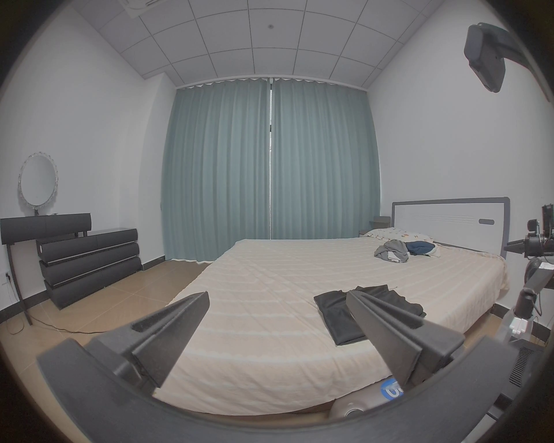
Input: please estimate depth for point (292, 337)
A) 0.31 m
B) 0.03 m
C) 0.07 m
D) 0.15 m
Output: A
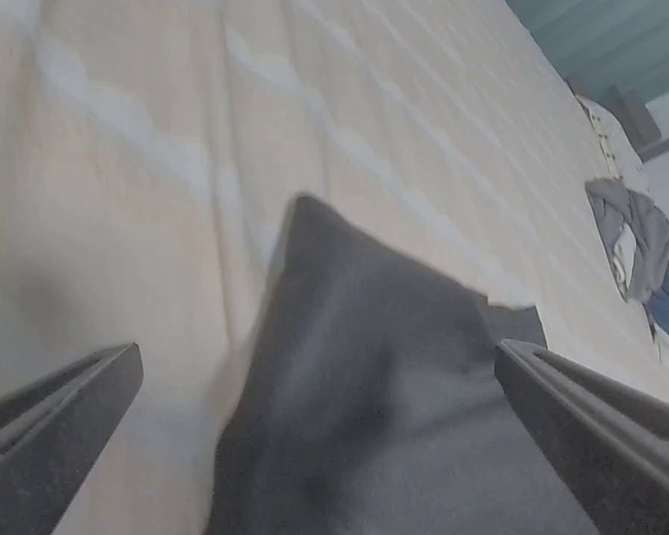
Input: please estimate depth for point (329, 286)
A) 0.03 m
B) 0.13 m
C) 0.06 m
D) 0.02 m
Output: B
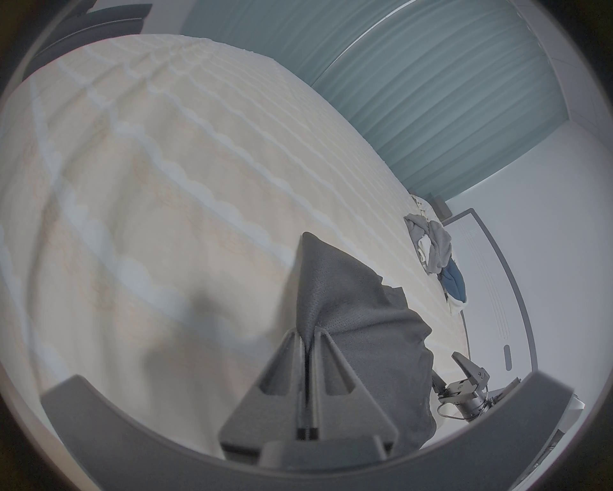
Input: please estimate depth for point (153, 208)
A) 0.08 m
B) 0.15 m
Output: A
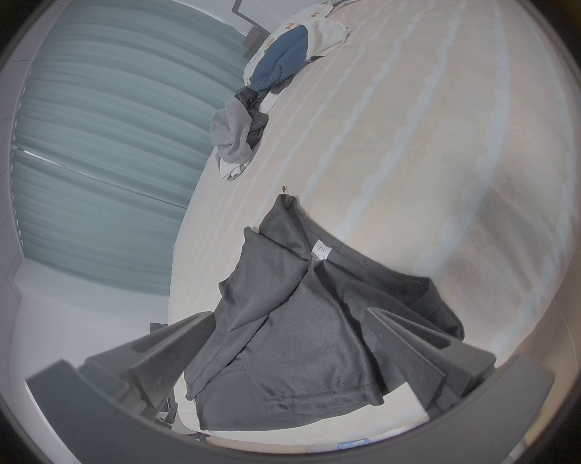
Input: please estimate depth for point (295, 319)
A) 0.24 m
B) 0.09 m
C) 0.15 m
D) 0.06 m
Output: C
